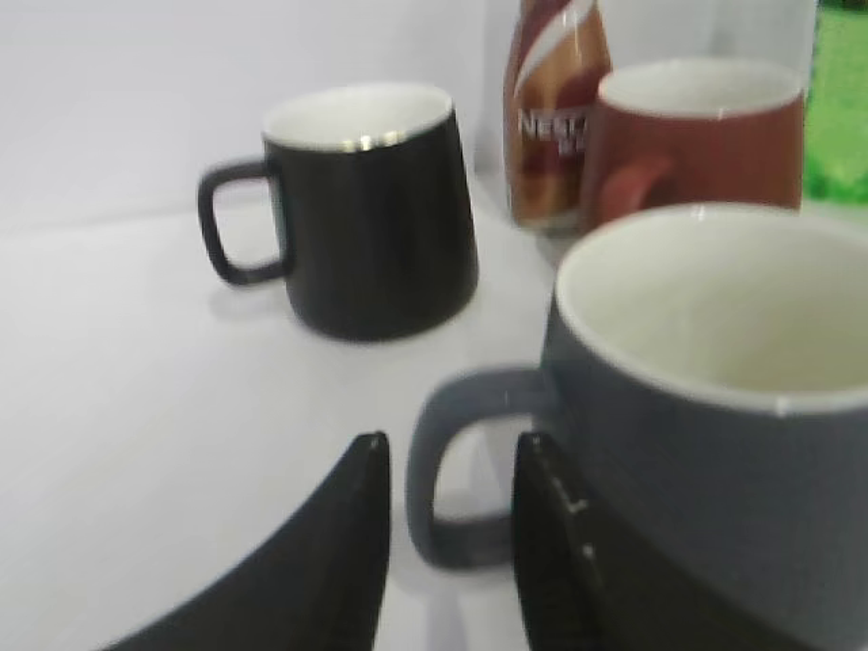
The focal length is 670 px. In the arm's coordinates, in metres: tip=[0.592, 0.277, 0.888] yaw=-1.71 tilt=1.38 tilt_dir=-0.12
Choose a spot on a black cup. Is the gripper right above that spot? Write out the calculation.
Black cup: at (705, 449)
Going straight down, the gripper lands: below the image
Error right in the image ≈ 0.047 m
Error up in the image ≈ 0.005 m
Image right, in the arm's axes = (cos(yaw), sin(yaw)) = (cos(-1.71), sin(-1.71)) = (-0.139, -0.990)
Image up, in the arm's axes = (-sin(yaw), cos(yaw)) = (0.990, -0.139)
Move = error right * image right + error up * image up = 0.047 * (-0.139, -0.990) + 0.005 * (0.990, -0.139) = (-0.002, -0.047) m
Target = tip + move = (0.592, 0.277) + (-0.002, -0.047) = (0.590, 0.230) m
Length of the move = sqrt((-0.002)^2 + (-0.047)^2) = 0.047 m
Lined up (within 0.02 m)? 0.047 >= 0.02, so no
